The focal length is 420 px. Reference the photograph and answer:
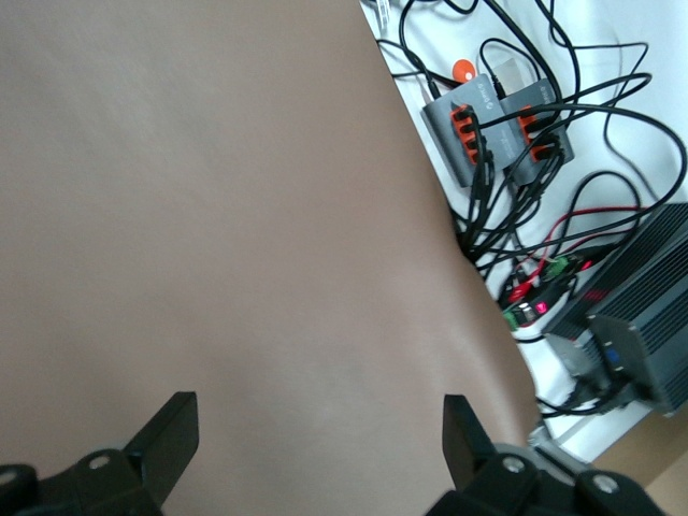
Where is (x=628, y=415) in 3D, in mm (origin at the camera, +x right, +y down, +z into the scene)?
(375, 204, 551)

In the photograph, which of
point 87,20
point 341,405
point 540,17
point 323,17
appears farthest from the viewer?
point 540,17

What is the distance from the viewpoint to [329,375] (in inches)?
16.41

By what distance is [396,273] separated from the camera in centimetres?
42.8

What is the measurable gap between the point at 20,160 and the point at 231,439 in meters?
0.293

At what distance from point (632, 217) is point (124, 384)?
0.571m

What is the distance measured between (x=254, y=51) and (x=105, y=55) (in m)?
0.119

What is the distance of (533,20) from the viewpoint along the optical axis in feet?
1.507

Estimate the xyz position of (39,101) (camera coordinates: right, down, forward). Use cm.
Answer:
(-23.8, -12.5, 31.9)

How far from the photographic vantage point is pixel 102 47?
1.081 feet

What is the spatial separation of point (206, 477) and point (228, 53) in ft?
1.267

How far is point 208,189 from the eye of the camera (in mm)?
366

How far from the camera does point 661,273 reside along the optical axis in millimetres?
422

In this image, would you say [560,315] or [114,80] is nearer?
[114,80]

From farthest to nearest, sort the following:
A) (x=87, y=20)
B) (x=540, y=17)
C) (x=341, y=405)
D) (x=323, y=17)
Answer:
(x=540, y=17) → (x=341, y=405) → (x=323, y=17) → (x=87, y=20)

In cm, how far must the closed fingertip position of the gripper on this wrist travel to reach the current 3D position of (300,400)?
25.9

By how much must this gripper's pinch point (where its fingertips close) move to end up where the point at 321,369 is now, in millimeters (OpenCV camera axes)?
(-15, 44, 249)

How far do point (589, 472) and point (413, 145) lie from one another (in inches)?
14.38

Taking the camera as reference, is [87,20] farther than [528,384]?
No

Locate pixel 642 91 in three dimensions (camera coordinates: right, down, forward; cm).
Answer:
(36.9, -21.3, 51.6)

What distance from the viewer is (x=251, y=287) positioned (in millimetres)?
385

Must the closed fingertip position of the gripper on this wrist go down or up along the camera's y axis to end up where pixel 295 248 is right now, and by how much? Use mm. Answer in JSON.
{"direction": "up", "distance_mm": 75}

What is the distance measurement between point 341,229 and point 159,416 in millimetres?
294

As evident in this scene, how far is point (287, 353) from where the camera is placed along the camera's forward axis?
40.1 cm

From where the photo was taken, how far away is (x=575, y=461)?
0.468m

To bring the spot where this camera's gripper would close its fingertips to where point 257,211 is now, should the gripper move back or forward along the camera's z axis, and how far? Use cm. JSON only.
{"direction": "forward", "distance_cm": 21.7}
